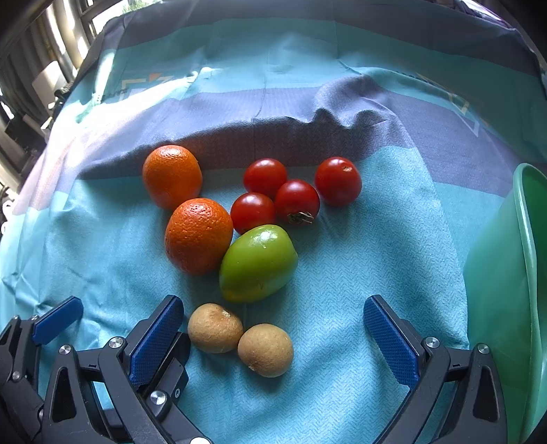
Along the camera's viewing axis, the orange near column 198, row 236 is 10 cm out.
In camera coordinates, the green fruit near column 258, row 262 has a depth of 10 cm.
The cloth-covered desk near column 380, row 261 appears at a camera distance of 11 cm.
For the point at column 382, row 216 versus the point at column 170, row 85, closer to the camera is the point at column 382, row 216.
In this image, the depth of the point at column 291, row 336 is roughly 10 cm.
